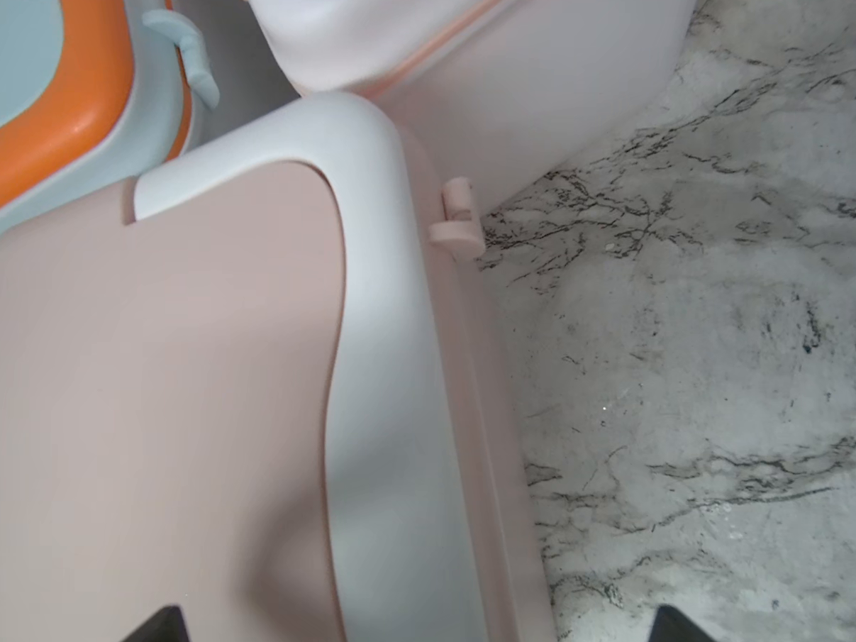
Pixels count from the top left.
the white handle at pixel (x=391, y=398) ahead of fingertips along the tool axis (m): 0.03
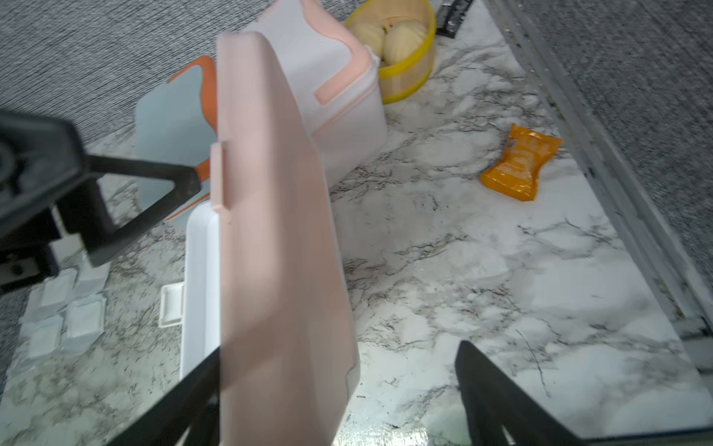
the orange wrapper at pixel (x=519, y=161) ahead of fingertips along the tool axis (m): 0.27
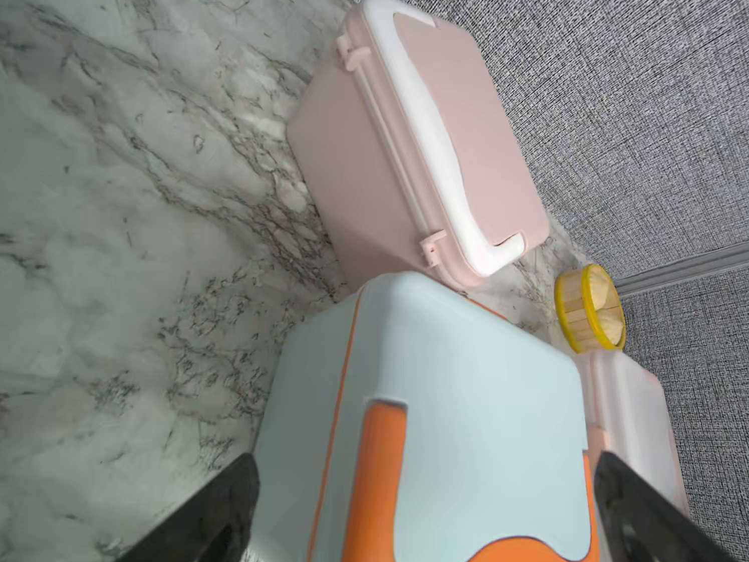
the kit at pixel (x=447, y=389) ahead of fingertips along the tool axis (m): 0.07
